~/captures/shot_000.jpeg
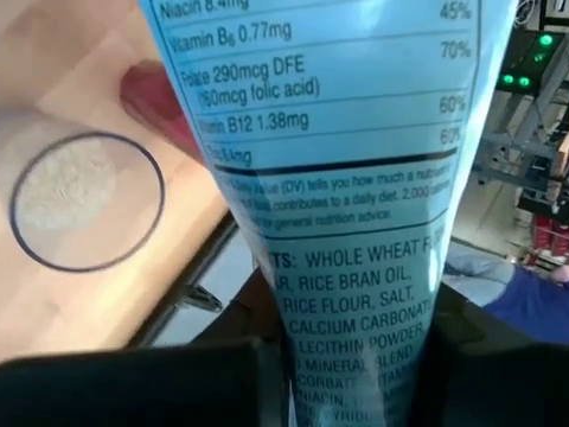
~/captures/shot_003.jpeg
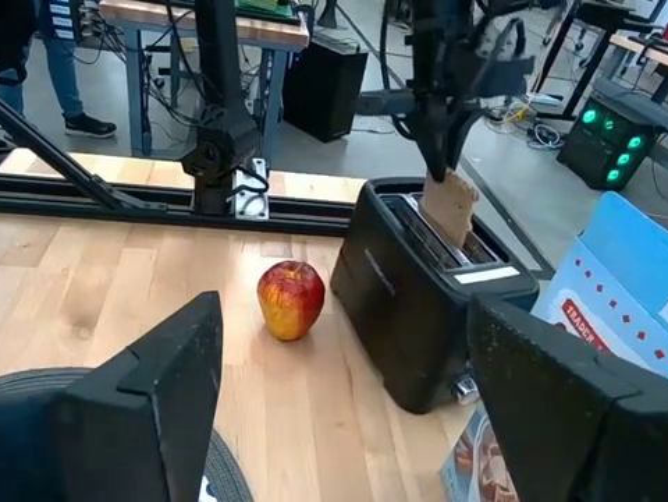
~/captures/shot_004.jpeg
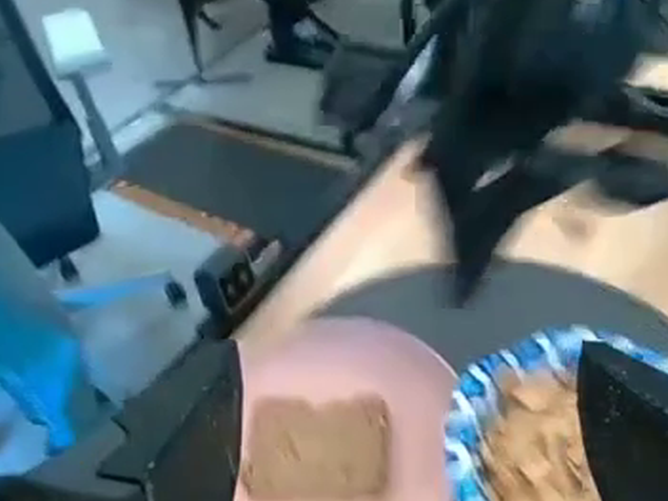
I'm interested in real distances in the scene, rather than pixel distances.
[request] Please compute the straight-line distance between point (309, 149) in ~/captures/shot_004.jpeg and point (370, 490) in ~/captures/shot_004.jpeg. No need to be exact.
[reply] 2.10 meters
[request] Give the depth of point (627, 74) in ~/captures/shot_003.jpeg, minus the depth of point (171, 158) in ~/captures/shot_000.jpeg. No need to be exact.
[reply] 3.03 meters
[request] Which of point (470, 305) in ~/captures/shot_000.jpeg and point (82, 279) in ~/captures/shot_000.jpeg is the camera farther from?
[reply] point (82, 279) in ~/captures/shot_000.jpeg
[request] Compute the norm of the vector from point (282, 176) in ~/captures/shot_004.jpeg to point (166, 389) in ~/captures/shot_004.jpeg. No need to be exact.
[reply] 2.25 meters
